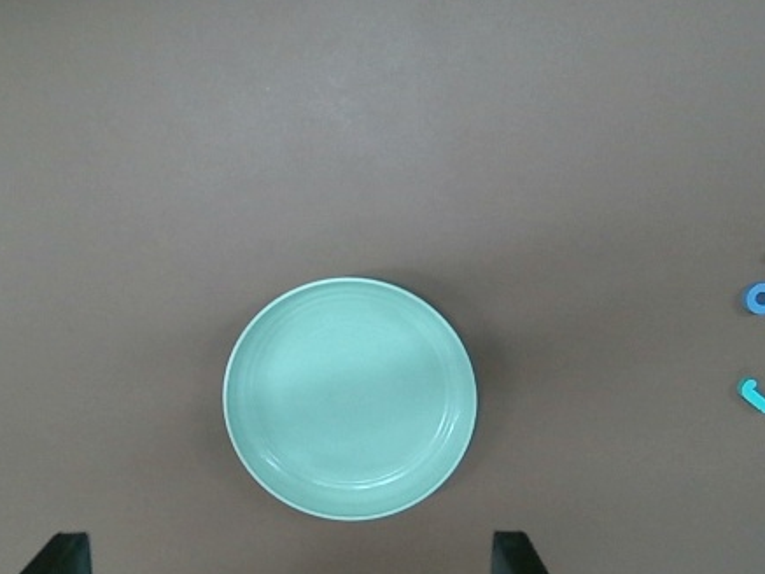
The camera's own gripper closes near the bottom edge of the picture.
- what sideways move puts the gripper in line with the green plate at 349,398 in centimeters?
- 2.0 cm to the right.
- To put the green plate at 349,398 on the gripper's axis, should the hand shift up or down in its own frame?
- Down.
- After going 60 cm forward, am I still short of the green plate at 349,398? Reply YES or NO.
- NO.
